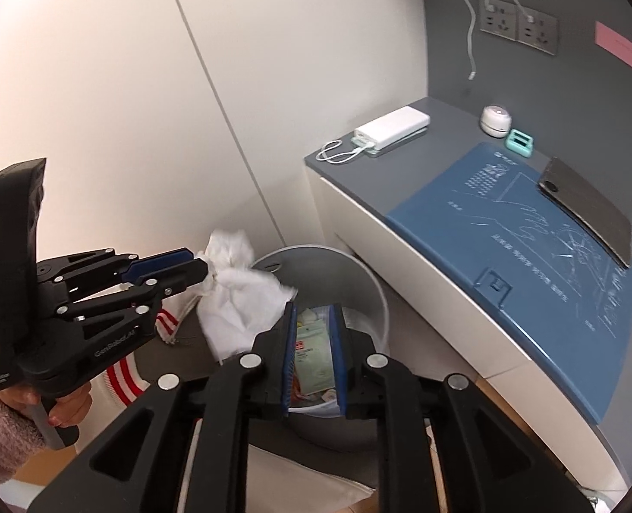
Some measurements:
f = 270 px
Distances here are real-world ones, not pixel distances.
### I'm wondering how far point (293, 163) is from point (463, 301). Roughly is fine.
about 39 centimetres

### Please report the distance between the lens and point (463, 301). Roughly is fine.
about 32 centimetres

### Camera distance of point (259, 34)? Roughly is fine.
about 28 centimetres

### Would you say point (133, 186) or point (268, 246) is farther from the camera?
point (268, 246)

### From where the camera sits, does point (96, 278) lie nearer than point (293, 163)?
yes

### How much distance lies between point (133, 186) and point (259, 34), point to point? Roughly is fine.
about 30 centimetres

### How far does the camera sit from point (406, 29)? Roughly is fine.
about 40 centimetres

